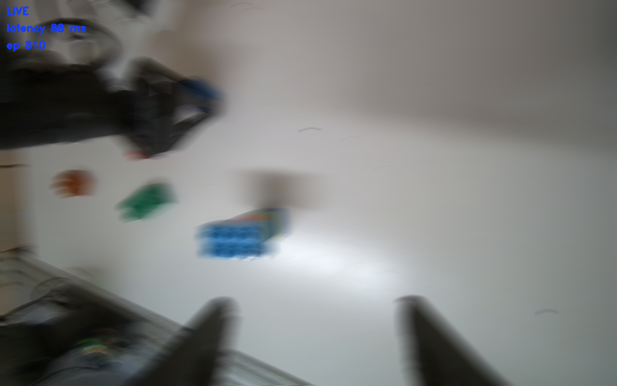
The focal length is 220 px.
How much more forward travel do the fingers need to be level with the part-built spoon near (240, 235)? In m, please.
0.104 m
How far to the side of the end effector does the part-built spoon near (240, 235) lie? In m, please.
0.070 m to the left
